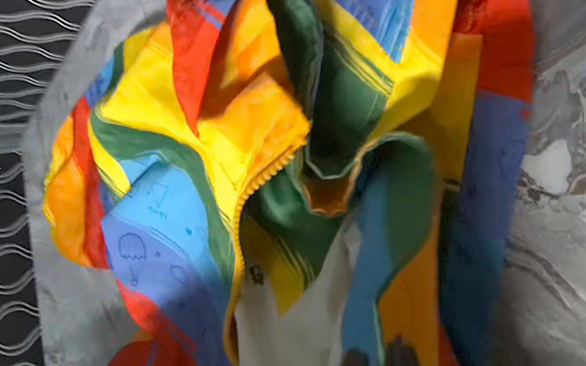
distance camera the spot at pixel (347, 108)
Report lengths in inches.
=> Approximately 9.3 inches
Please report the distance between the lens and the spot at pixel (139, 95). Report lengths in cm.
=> Approximately 31.6 centimetres
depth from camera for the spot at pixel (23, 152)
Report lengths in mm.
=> Approximately 847 millimetres
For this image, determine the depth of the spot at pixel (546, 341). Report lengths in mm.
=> Approximately 195 millimetres
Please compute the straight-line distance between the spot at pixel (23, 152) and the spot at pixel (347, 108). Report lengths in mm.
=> Approximately 742 millimetres
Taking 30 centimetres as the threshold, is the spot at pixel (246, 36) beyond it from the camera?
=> No
